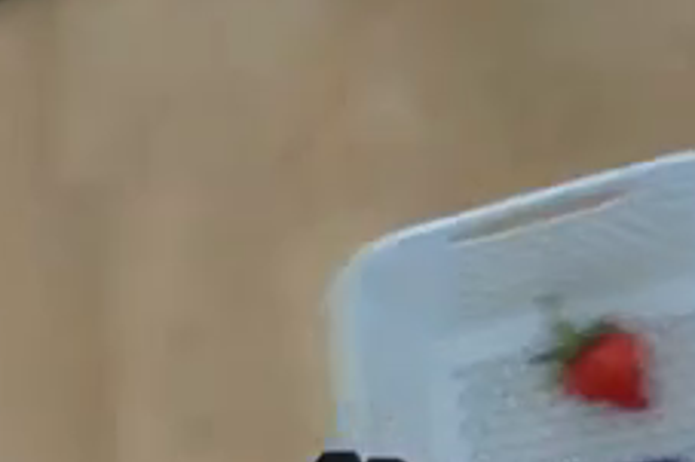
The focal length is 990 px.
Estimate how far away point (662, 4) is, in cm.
41.8
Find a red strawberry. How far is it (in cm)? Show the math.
Location: (598, 356)
Endpoints: (558, 365), (644, 365)
Size in pixels = 644 - 558 = 86 px
True size ≈ 3.3 cm
Depth = focal length × true size / size in pixels = 990 × 3.3 / 86 = 38.0 cm
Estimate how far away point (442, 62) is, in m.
0.455
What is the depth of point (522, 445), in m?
0.382
